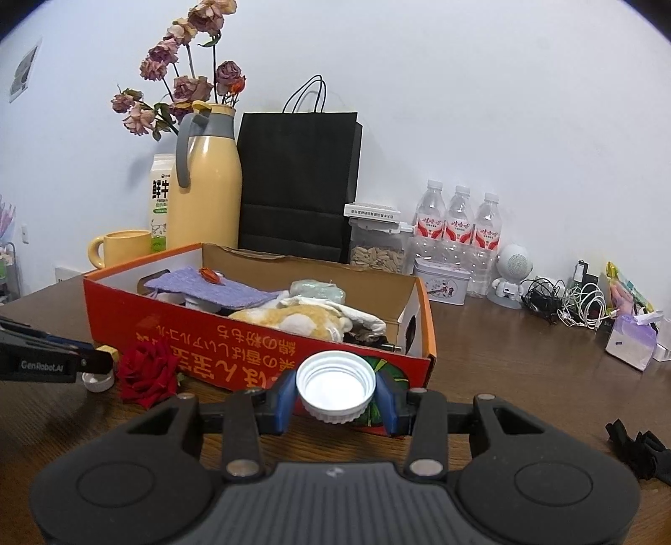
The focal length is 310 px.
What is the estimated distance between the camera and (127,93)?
49.4cm

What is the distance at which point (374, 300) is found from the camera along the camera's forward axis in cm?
41.2

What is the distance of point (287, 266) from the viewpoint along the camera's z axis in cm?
42.5

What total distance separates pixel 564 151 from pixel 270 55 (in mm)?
745

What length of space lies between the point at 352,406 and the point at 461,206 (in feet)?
1.942

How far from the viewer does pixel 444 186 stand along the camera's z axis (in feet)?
2.014

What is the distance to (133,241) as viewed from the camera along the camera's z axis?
17.14 inches

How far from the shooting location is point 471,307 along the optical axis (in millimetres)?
552

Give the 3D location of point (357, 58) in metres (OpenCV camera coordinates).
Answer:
(0.050, -0.560, 0.552)

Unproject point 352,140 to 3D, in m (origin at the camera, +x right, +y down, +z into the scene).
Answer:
(0.030, -0.295, 0.510)

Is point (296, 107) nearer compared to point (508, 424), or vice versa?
point (508, 424)

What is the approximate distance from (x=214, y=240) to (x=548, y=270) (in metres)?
0.724

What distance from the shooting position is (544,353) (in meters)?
0.380

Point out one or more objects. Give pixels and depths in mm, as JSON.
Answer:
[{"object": "white cap", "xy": [336, 386], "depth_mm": 134}]

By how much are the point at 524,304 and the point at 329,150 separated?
1.739ft

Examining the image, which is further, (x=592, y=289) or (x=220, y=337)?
(x=592, y=289)

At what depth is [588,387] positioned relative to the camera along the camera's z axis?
0.946 feet

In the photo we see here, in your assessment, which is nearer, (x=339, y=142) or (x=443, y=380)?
(x=443, y=380)
